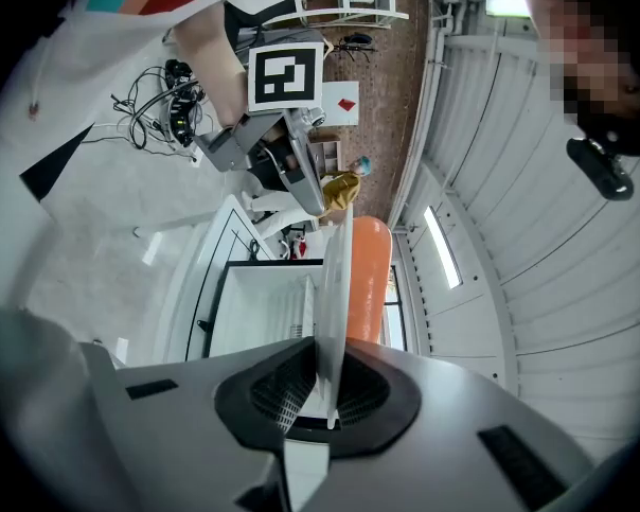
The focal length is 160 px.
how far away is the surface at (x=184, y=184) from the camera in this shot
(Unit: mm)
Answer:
~1008 millimeters
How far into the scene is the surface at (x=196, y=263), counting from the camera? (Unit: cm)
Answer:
~41.2 centimeters
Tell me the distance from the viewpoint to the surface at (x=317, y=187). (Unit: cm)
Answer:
~19.3 centimeters
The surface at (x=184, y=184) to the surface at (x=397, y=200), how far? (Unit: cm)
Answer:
~326.1 centimeters
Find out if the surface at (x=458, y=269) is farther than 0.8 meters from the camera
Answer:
yes
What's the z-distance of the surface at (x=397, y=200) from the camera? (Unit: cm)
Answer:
~288.2 centimeters
